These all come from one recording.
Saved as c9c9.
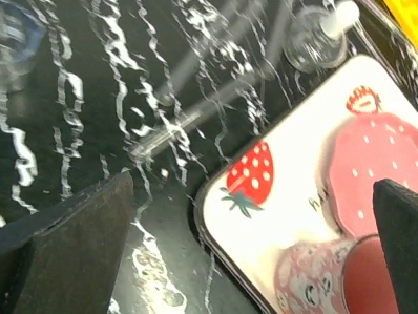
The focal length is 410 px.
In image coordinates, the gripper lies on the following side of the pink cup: left.
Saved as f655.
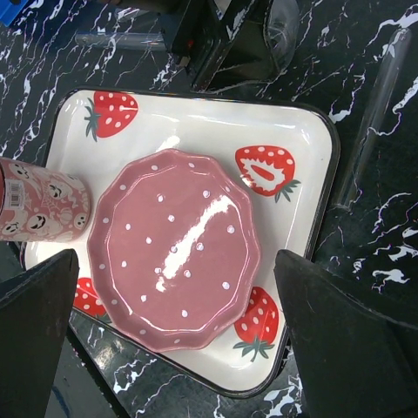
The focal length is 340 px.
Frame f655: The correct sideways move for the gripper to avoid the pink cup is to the right.
